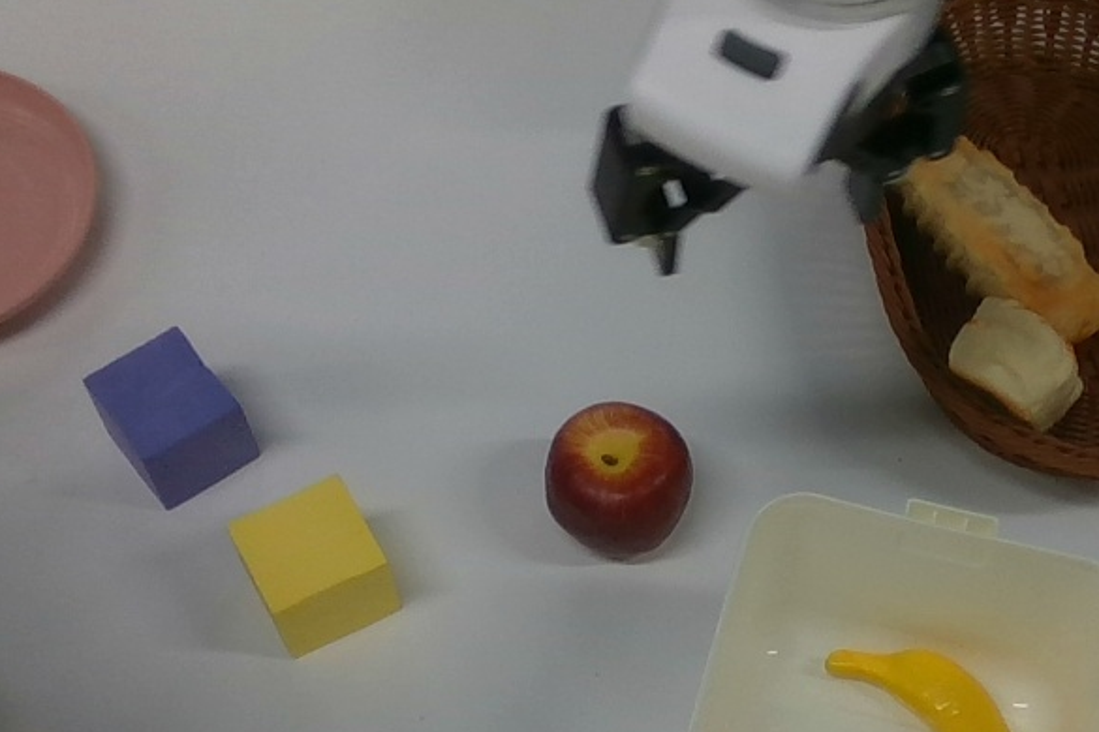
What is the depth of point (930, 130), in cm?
67.5
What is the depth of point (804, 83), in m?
0.53
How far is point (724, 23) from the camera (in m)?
0.53
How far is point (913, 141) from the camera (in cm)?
69.3
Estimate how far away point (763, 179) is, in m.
0.53
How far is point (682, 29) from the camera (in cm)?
52.8
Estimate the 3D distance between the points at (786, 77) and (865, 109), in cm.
7.7
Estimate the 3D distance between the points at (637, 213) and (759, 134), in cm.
14.6
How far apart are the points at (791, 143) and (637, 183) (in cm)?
12.8
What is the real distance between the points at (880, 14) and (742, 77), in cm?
4.7
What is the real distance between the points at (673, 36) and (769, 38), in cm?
3.0
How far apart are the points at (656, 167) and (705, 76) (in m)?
0.11
